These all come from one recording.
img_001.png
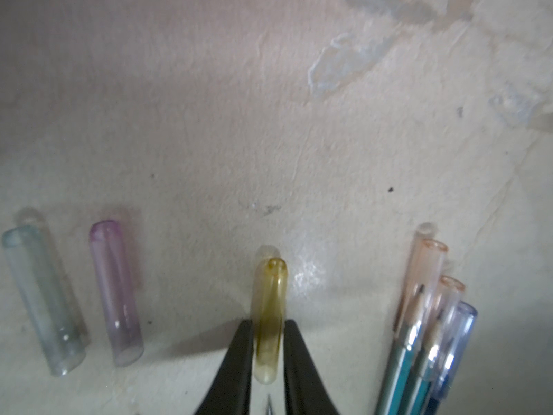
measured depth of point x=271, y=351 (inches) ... 4
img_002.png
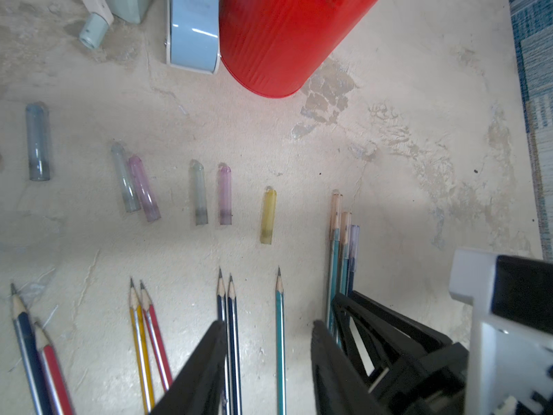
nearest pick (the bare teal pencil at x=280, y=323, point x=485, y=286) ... point x=485, y=286
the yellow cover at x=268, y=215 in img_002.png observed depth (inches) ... 9
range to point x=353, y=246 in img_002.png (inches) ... 10
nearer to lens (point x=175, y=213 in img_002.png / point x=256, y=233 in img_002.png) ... point x=175, y=213 in img_002.png
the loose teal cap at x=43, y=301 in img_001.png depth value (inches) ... 3
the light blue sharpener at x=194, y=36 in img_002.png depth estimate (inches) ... 6
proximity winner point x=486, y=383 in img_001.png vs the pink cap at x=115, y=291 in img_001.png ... pink cap at x=115, y=291 in img_001.png
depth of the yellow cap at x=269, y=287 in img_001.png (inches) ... 4
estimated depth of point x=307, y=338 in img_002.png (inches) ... 9
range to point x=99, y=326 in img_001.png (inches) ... 3
